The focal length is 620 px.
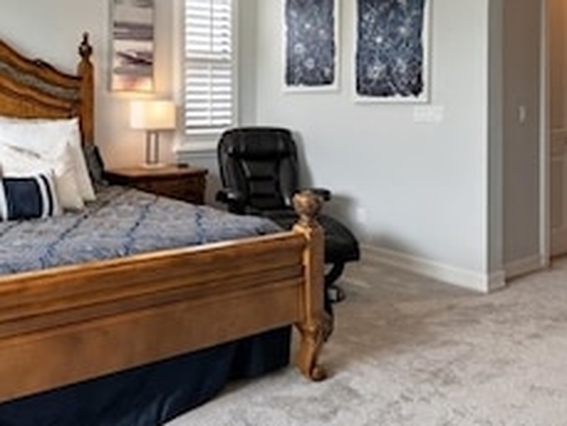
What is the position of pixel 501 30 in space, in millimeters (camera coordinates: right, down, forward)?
(1347, -1224, 4416)

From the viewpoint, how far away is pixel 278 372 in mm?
2975

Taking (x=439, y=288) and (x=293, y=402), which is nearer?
(x=293, y=402)

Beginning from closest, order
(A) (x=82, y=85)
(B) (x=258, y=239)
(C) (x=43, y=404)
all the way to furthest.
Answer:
(C) (x=43, y=404), (B) (x=258, y=239), (A) (x=82, y=85)

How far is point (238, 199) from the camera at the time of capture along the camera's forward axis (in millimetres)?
4669

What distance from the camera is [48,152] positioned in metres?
3.28

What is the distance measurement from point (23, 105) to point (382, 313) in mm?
2680

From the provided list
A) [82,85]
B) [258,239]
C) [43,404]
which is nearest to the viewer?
[43,404]

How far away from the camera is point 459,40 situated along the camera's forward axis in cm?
442

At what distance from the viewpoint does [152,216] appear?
2.97m

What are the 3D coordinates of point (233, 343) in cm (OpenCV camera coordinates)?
(-24, 54, 276)

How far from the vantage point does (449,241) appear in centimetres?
471

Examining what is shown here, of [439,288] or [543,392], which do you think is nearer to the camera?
[543,392]

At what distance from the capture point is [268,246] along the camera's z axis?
2.68 metres

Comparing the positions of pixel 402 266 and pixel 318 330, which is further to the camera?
pixel 402 266

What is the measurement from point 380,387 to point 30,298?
5.34 feet

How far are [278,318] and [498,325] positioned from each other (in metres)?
1.61

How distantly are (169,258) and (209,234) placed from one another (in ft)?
1.25

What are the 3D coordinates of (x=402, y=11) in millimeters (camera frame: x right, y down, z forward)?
(796, -1466, 4624)

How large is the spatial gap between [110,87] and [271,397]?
2.83 m

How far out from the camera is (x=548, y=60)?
5.27m

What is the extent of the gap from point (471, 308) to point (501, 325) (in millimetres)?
285

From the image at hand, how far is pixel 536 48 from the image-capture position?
196 inches
